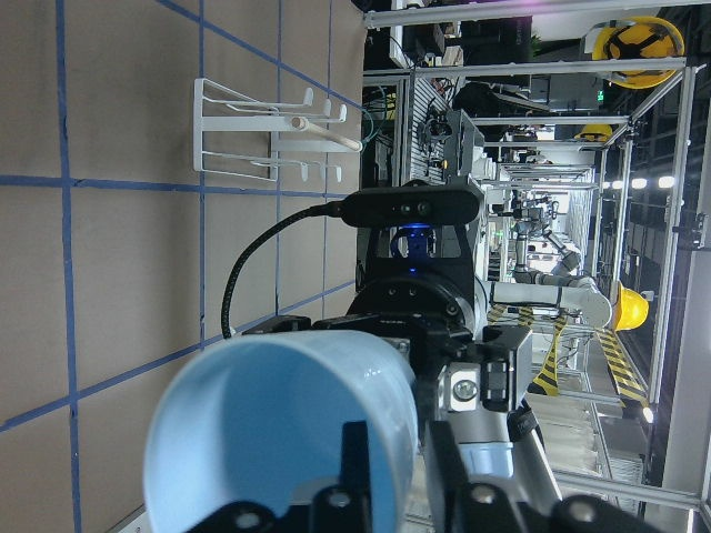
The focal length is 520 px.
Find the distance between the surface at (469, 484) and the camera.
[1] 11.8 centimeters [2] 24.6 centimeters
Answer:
[1]
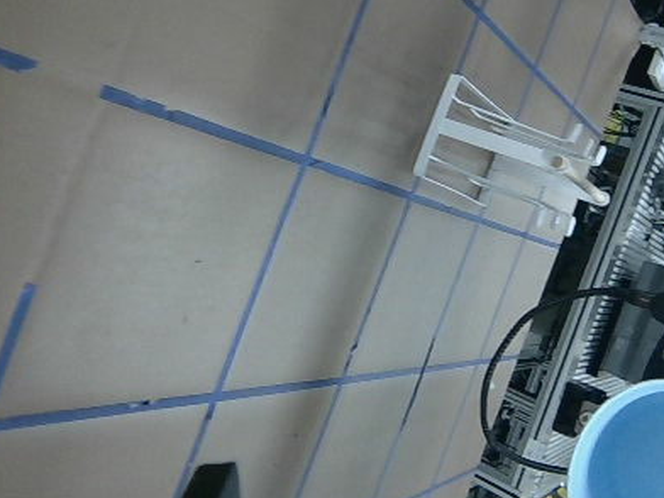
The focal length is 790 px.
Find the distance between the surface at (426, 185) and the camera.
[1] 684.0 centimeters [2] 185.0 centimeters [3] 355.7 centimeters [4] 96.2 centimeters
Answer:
[4]
